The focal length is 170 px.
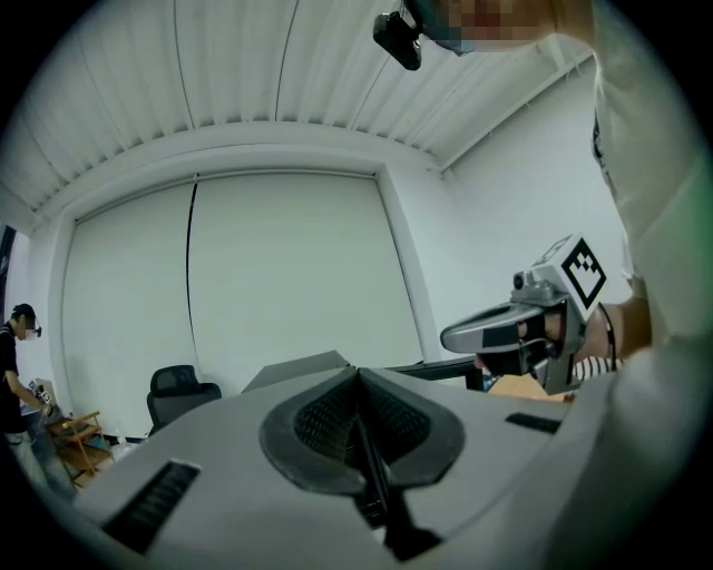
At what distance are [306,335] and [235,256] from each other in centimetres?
77.6

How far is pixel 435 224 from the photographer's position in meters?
1.600

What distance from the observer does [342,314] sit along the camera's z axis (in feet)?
4.163

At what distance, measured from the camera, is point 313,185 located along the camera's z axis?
141.5 centimetres

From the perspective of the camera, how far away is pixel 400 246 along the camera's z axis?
1.556 m

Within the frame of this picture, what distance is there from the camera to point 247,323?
1.011 m

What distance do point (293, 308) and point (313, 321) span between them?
0.552 feet

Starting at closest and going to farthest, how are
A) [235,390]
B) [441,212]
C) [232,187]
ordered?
[235,390] → [232,187] → [441,212]

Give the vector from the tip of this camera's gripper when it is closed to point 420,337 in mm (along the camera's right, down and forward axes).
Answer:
(589, 440, 1349)

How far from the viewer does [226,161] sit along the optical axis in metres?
1.022

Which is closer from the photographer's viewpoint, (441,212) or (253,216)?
(253,216)

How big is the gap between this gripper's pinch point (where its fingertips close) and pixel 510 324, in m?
0.129

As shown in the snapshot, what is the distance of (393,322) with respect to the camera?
1.418 meters

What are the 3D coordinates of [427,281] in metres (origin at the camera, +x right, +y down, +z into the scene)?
(0.610, -0.031, 1.373)

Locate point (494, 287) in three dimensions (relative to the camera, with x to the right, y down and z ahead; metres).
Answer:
(1.650, 0.037, 1.679)

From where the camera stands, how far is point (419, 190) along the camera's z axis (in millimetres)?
1645

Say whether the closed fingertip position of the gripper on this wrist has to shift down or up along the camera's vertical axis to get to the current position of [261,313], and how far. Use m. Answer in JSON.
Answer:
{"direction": "down", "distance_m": 0.144}

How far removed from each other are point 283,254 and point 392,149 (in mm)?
1636

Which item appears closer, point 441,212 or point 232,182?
point 232,182

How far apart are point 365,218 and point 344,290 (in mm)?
736

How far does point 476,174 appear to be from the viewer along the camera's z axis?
1.634 m

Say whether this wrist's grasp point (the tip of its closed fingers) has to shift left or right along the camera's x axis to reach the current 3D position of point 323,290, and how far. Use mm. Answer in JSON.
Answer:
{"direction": "left", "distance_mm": 252}

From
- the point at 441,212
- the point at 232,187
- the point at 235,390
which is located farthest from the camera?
the point at 441,212

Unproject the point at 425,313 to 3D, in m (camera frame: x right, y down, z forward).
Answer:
(0.605, 0.252, 1.398)

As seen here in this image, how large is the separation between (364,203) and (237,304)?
1431 mm

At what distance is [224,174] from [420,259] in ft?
6.219
